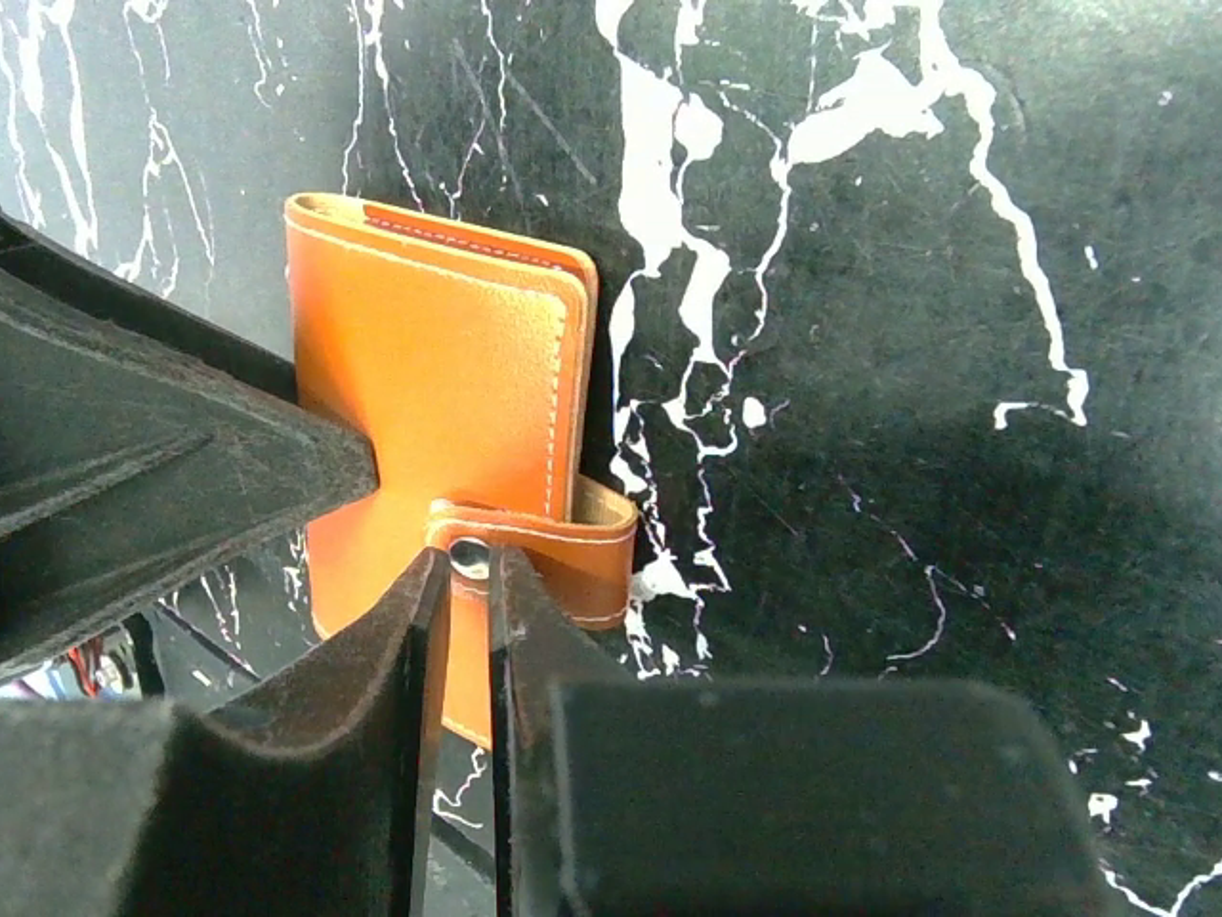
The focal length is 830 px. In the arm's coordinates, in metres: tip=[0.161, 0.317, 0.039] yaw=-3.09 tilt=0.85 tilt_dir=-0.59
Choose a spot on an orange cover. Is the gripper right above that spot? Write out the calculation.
Orange cover: pixel (443, 306)
Going straight down, the gripper lands at: (483, 555)
Error right in the image ≈ -0.011 m
Error up in the image ≈ 0.045 m
Image right, in the arm's axes = (cos(yaw), sin(yaw)) = (cos(-3.09), sin(-3.09)) = (-0.999, -0.052)
Image up, in the arm's axes = (-sin(yaw), cos(yaw)) = (0.052, -0.999)
Move = error right · image right + error up · image up = -0.011 · (-0.999, -0.052) + 0.045 · (0.052, -0.999) = (0.013, -0.044) m
New position = tip + move = (0.161, 0.317) + (0.013, -0.044) = (0.174, 0.273) m
Distance to move = √(0.013² + (-0.044)²) = 0.046 m
Lined up (within 0.02 m)? 0.046 ≥ 0.02, so no
